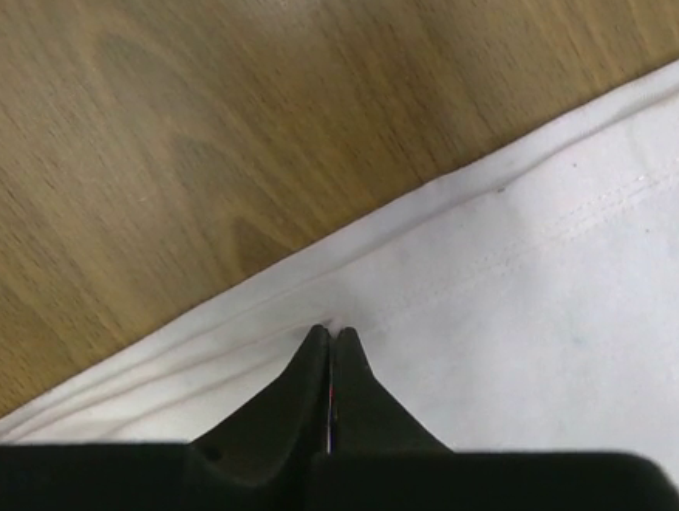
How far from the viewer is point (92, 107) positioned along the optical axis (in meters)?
0.138

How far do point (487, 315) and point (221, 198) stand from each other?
0.238 feet

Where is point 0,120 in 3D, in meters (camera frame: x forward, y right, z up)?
(0.139, -0.076, 0.030)

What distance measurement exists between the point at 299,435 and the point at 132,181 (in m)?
0.085

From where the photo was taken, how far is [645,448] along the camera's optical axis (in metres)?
0.168

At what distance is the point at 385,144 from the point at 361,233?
22mm

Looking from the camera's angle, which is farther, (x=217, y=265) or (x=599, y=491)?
(x=217, y=265)

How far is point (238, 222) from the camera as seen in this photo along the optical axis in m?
0.147

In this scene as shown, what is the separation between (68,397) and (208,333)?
0.136ft

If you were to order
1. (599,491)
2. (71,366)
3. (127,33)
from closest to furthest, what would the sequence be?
(599,491), (127,33), (71,366)

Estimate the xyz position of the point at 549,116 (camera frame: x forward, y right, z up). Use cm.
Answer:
(14.1, 4.9, 3.2)

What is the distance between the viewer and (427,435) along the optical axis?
0.084 metres

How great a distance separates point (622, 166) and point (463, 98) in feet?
0.139

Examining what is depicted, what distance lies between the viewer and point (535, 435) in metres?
0.166

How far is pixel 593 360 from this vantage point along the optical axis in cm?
15.9

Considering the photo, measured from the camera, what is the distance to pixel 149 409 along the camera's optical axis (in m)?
0.161

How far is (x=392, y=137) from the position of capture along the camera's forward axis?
141 mm

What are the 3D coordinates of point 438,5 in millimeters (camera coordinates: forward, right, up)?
(132, 22, 54)

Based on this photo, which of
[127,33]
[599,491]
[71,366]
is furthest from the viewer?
[71,366]

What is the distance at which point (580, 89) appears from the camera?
5.46 inches

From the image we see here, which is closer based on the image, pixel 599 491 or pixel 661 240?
pixel 599 491
